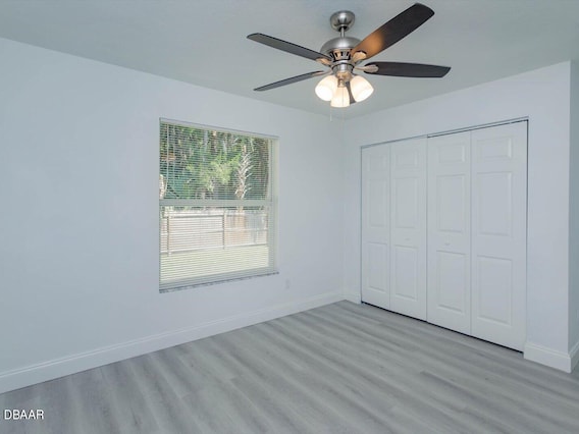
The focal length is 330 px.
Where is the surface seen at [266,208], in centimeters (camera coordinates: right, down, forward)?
(-28, -11, 396)

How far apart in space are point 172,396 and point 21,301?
4.40 feet

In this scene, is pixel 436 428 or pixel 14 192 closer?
pixel 436 428

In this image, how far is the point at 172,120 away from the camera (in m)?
3.16

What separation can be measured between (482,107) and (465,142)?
1.15 ft

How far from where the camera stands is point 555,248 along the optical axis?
2.76 m

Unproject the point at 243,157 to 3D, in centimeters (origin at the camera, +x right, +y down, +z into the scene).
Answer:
(-53, -68, 374)

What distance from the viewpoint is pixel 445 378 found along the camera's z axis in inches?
101

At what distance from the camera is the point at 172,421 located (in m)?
2.06

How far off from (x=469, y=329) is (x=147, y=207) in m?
3.39

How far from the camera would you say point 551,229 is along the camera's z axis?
2776mm

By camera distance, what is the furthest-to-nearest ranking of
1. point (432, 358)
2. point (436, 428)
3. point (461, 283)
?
point (461, 283), point (432, 358), point (436, 428)

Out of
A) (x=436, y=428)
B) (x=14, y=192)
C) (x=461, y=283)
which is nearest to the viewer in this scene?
(x=436, y=428)

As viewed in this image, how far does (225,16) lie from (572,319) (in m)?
3.57

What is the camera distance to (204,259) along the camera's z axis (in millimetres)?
3463

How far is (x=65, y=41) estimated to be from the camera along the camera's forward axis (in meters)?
2.39

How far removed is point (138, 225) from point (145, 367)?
121 centimetres

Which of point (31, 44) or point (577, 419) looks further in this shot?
point (31, 44)

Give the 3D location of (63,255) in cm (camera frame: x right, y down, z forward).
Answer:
(-179, 30, 261)

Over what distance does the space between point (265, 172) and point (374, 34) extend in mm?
2459

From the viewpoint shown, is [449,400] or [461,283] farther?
[461,283]

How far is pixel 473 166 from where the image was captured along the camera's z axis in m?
3.29

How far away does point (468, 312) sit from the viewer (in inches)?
132
